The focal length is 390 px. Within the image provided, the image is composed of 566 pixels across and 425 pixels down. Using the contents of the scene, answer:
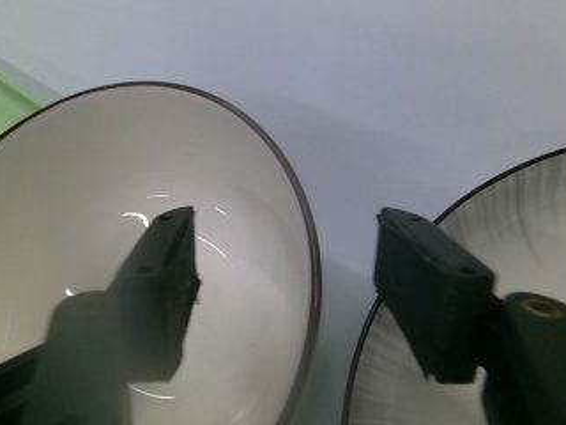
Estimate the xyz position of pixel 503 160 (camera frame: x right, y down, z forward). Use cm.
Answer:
(8.1, -1.9, 14.9)

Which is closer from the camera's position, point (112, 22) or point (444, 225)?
point (444, 225)

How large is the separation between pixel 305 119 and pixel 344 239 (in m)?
0.058

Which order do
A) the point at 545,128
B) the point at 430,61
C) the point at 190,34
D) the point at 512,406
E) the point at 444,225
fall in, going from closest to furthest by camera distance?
the point at 512,406 < the point at 444,225 < the point at 545,128 < the point at 430,61 < the point at 190,34

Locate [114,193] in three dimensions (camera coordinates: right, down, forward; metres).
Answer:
(-0.061, -0.007, 0.134)

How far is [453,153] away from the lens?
0.503ft

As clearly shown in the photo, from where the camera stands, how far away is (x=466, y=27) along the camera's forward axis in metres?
0.175

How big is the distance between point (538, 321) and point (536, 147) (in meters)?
0.107

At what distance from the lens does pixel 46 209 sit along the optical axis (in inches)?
4.91

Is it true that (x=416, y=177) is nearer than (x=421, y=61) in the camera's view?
Yes

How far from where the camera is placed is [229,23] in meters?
0.203

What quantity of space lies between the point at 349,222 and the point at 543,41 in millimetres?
111

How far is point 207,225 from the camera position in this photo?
147mm

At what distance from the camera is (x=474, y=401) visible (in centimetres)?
11.2

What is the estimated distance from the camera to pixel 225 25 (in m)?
0.203

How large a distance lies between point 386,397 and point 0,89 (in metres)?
0.247

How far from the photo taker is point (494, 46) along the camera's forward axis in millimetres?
169

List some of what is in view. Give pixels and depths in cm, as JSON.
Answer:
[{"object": "plate", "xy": [550, 231], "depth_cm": 12.6}, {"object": "bowl", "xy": [55, 266], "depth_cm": 13.2}]
